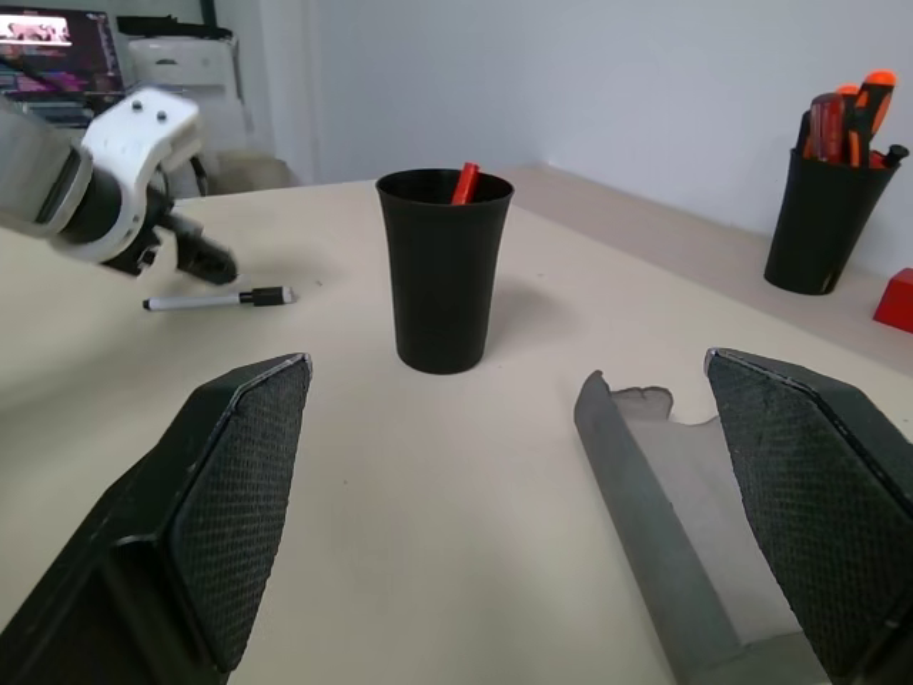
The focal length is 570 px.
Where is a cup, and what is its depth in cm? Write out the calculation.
Position in the image: (442, 328)
Edges: (445, 170), (445, 373)
Size in pixels = 373 - 170 = 203 px
True size: about 12.6 cm
Distance = focal length * true size / size in pixels = 570 * 12.6 / 203 = 35.4 cm
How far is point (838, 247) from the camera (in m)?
0.47
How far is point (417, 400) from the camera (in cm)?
33.1
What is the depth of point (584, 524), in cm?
25.2
